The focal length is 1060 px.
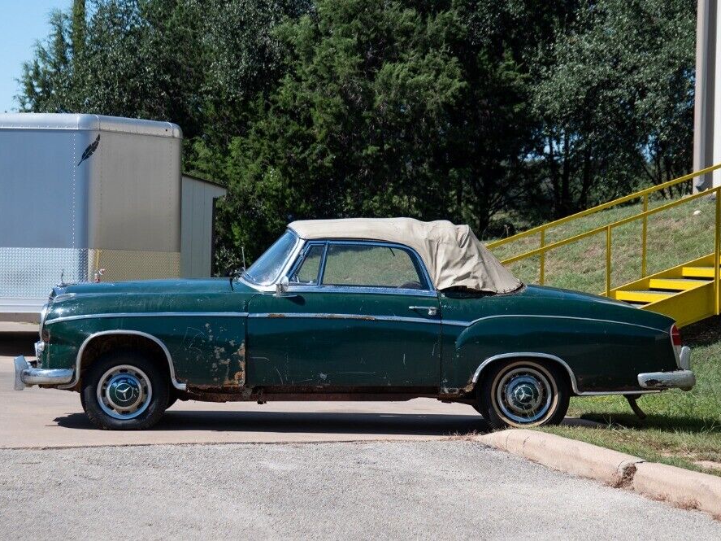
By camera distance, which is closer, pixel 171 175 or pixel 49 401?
pixel 49 401

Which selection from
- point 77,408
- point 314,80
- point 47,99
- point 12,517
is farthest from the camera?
point 47,99

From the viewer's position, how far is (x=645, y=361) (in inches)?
344

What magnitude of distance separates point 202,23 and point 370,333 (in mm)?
31773

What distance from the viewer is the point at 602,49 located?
105 feet

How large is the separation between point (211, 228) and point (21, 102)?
26109mm

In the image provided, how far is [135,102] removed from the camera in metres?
39.1

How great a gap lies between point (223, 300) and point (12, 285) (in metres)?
6.83

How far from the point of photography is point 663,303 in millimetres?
12921

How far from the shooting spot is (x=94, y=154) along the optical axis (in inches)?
572

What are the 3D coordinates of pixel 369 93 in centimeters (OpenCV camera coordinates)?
(30, -595, 3569)

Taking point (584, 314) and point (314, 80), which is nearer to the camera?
point (584, 314)

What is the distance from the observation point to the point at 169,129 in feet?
49.8

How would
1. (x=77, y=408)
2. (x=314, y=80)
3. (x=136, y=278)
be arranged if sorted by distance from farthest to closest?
1. (x=314, y=80)
2. (x=136, y=278)
3. (x=77, y=408)

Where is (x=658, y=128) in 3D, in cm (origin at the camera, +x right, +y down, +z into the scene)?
(888, -422, 3165)

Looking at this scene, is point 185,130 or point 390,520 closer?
point 390,520

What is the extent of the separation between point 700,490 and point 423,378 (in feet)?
9.19

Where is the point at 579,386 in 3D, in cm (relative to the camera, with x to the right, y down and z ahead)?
(179, 95, 869)

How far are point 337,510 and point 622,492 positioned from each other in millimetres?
1898

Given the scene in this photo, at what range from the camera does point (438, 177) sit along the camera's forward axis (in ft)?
123

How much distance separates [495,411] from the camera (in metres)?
8.70

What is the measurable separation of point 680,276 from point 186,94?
28.6 m

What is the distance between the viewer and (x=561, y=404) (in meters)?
8.74
